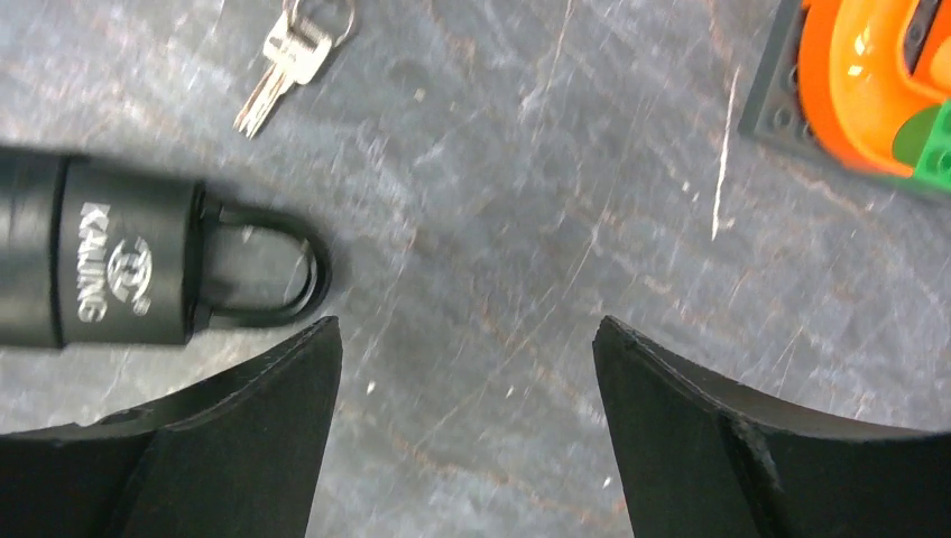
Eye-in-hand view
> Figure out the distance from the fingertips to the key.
4.0 inches
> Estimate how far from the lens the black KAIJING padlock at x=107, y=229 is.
5.1 inches
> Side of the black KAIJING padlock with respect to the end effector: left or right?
Left
